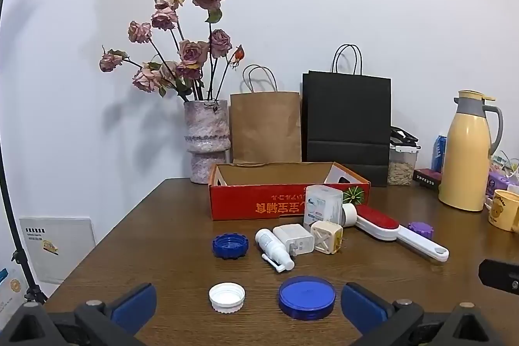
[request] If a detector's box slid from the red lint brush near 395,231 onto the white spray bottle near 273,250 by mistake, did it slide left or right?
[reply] Left.
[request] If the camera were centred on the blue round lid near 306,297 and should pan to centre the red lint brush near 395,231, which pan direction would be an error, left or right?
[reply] Left.
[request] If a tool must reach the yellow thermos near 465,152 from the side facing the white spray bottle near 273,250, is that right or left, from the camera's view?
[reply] Left.
